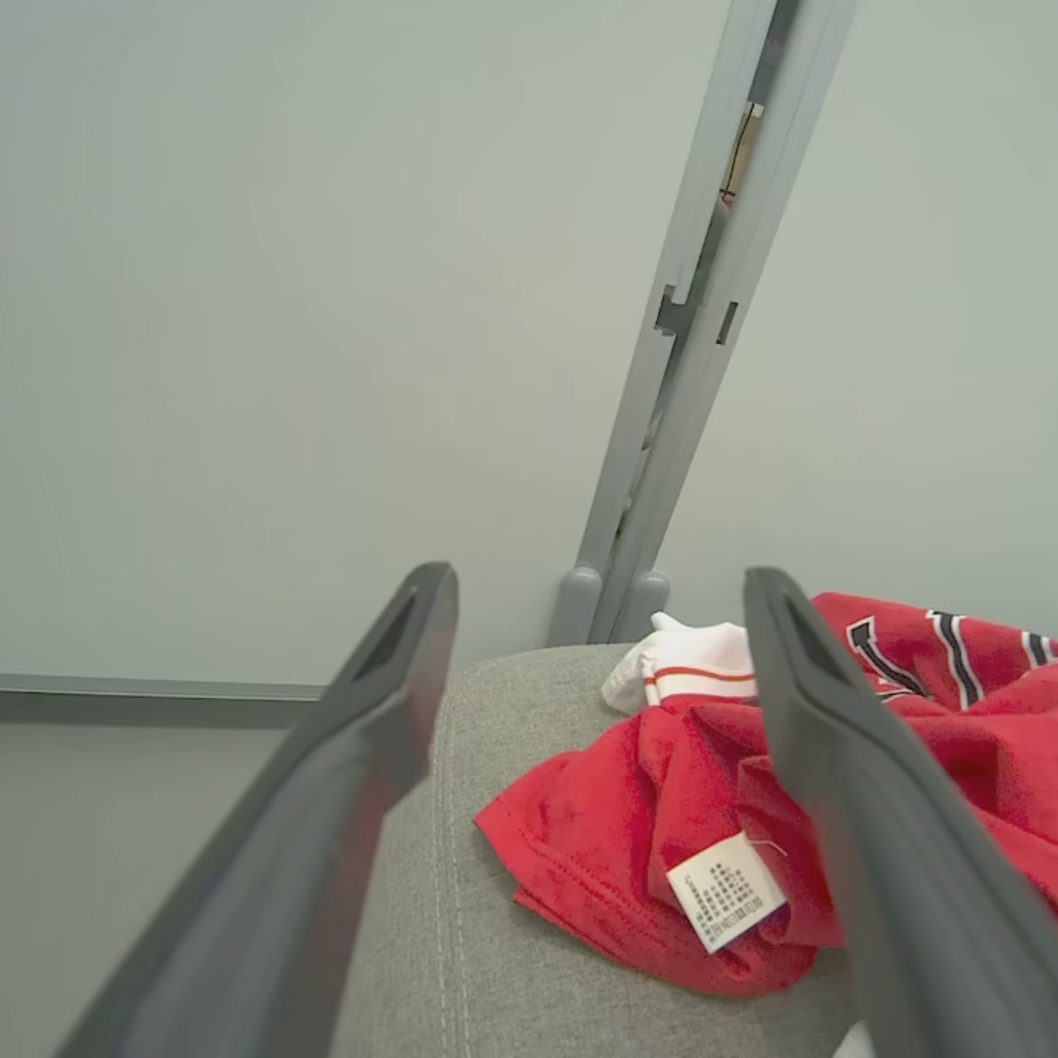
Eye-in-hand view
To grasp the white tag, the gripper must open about 0.029 m.
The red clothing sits 0.255 m from the camera.
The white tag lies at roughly 0.220 m from the camera.
